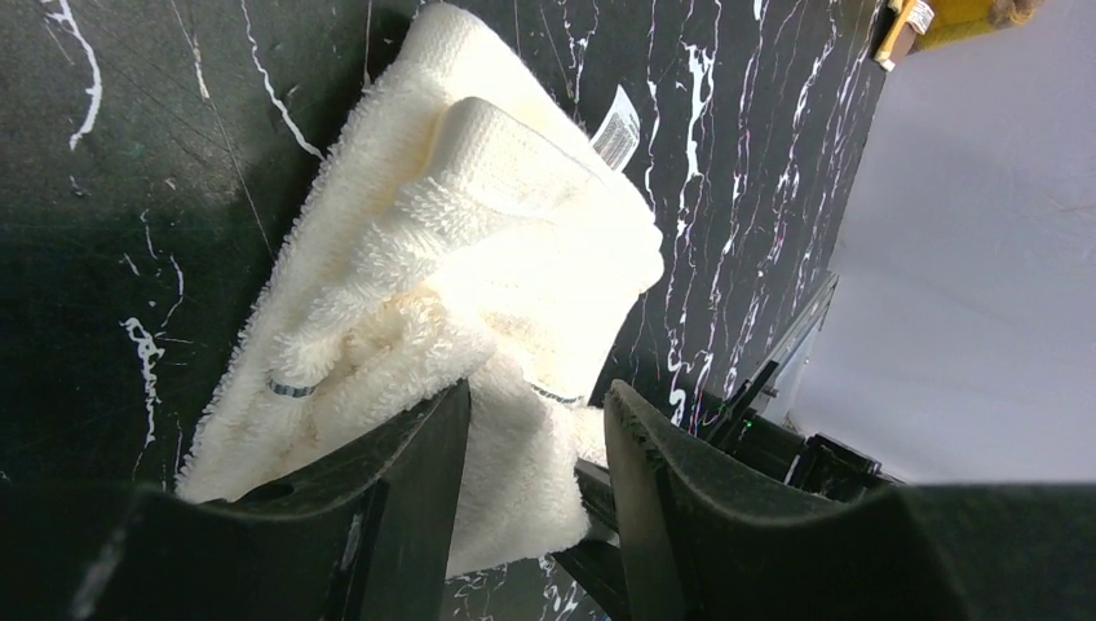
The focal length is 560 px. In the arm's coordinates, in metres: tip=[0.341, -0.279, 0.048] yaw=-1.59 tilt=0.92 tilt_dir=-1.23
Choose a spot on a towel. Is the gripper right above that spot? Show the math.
Towel: at (424, 291)
Where the gripper would land: (528, 385)
Offset right in the picture ≈ -0.021 m
Offset up in the picture ≈ 0.035 m
Picture right, in the arm's axes = (cos(yaw), sin(yaw)) = (cos(-1.59), sin(-1.59)) = (-0.019, -1.000)
Picture up, in the arm's axes = (-sin(yaw), cos(yaw)) = (1.000, -0.019)
Move = offset right × picture right + offset up × picture up = -0.021 × (-0.019, -1.000) + 0.035 × (1.000, -0.019) = (0.035, 0.020) m
New position = tip + move = (0.341, -0.279) + (0.035, 0.020) = (0.376, -0.259) m
Distance to move = √(0.035² + 0.020²) = 0.040 m
Lined up (within 0.02 m)? 0.040 ≥ 0.02, so no
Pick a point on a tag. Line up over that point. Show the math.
Tag: at (614, 141)
Where the gripper would land: (528, 385)
Offset right in the picture ≈ 0.083 m
Offset up in the picture ≈ 0.041 m
Picture right, in the arm's axes = (cos(yaw), sin(yaw)) = (cos(-1.59), sin(-1.59)) = (-0.019, -1.000)
Picture up, in the arm's axes = (-sin(yaw), cos(yaw)) = (1.000, -0.019)
Move = offset right × picture right + offset up × picture up = 0.083 × (-0.019, -1.000) + 0.041 × (1.000, -0.019) = (0.039, -0.084) m
New position = tip + move = (0.341, -0.279) + (0.039, -0.084) = (0.380, -0.363) m
Distance to move = √(0.039² + (-0.084)²) = 0.093 m
Lined up before the move (within 0.02 m)? 0.093 ≥ 0.02, so no
